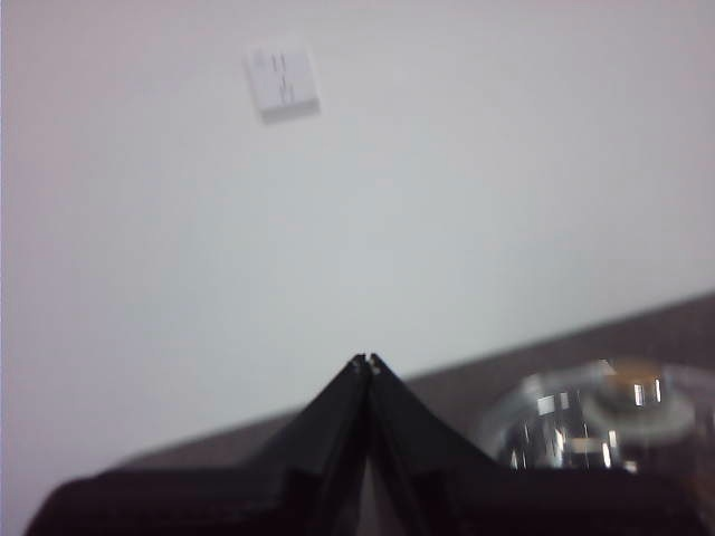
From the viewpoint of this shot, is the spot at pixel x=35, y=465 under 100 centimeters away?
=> yes
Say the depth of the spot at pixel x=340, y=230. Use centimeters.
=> around 79.5 centimeters
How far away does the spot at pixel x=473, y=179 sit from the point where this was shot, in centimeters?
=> around 80.4 centimeters
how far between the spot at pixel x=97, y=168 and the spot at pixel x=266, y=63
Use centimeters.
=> around 28.0 centimeters
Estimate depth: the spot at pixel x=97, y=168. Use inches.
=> around 28.3 inches
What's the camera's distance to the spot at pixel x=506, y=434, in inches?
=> around 16.3 inches
